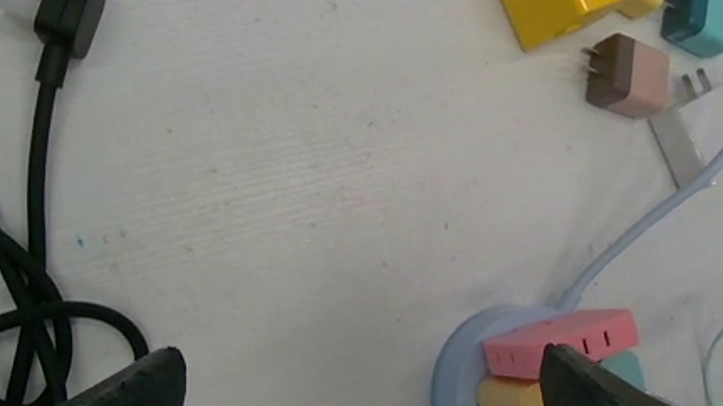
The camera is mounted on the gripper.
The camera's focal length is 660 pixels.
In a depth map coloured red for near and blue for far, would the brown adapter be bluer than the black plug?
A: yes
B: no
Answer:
A
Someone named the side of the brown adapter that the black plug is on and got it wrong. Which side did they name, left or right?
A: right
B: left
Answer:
A
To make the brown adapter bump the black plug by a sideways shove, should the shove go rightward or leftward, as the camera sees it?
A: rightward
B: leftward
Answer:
B
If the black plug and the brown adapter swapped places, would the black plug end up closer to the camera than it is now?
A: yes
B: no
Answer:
B
